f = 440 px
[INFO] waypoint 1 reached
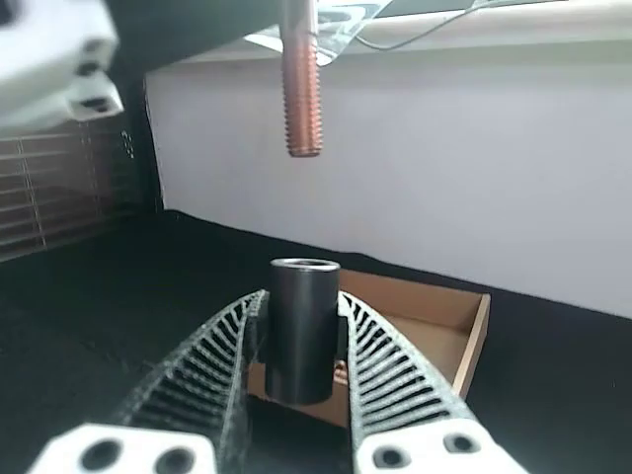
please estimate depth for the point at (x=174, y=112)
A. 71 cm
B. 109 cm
A.
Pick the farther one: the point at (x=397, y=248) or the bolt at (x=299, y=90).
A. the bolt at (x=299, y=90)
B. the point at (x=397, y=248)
B.
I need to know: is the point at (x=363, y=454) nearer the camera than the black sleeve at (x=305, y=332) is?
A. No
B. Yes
B.
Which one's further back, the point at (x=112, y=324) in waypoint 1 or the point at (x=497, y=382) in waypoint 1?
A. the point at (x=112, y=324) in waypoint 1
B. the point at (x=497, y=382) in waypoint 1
A.
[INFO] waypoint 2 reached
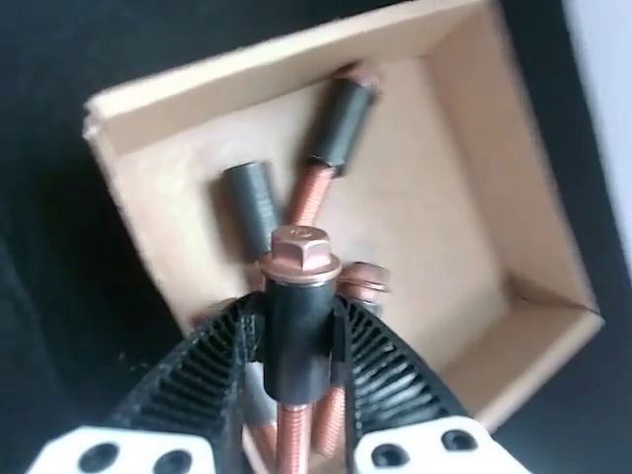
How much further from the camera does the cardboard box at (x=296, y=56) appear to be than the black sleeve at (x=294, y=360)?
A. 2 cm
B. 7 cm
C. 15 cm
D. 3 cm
D.
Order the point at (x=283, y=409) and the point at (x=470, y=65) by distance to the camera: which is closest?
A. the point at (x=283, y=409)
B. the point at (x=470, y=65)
A.
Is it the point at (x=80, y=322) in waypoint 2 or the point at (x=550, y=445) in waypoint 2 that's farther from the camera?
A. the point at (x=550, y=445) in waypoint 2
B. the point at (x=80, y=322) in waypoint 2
A.
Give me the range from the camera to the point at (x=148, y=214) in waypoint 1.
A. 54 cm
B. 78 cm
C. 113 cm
B.
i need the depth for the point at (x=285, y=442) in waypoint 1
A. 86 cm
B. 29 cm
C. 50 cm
B.
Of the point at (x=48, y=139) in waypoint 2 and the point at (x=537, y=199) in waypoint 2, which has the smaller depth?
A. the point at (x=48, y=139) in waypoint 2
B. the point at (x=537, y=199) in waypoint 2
A.
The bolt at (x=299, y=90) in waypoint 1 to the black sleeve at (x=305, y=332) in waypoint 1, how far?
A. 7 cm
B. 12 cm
A.
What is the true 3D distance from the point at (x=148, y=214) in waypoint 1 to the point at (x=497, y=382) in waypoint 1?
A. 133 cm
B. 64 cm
B.
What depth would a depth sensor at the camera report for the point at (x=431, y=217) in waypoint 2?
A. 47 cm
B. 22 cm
B.
